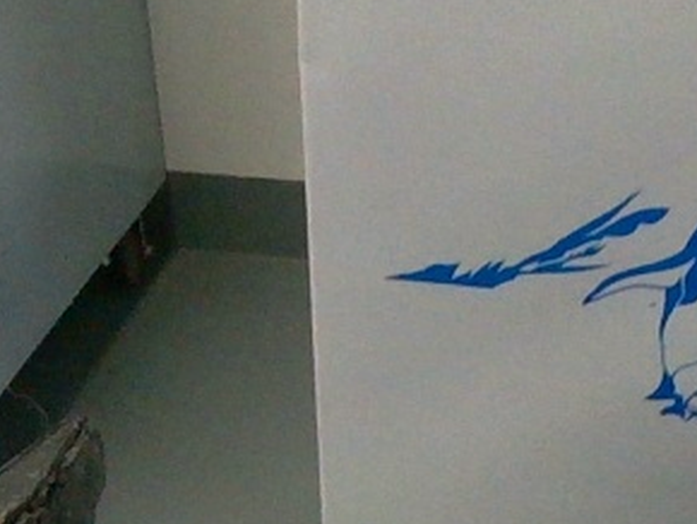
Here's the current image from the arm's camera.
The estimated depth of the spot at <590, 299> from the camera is 40cm.
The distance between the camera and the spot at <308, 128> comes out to 40cm.
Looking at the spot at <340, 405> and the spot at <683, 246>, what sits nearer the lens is the spot at <683, 246>.
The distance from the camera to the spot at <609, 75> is 35cm.
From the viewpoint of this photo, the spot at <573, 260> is 39cm away.
